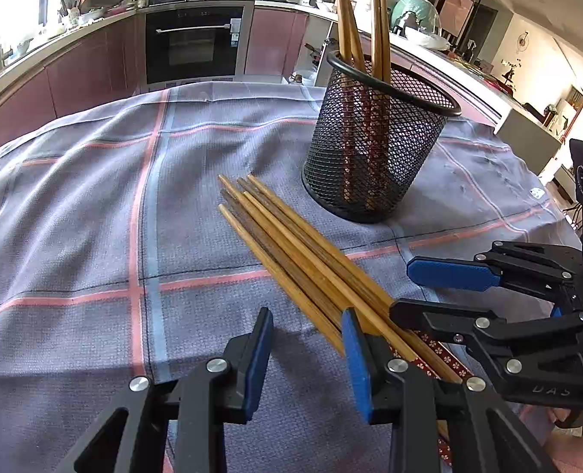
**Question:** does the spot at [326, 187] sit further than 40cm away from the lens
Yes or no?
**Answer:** No

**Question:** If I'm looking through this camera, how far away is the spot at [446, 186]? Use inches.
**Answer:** Approximately 9.3in

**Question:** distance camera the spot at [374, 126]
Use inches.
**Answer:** Approximately 5.2in

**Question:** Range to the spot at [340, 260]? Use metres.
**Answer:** Approximately 0.153m

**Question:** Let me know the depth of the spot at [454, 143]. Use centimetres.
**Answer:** Approximately 31.6cm

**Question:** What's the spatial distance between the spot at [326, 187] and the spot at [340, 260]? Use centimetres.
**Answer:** Approximately 5.3cm

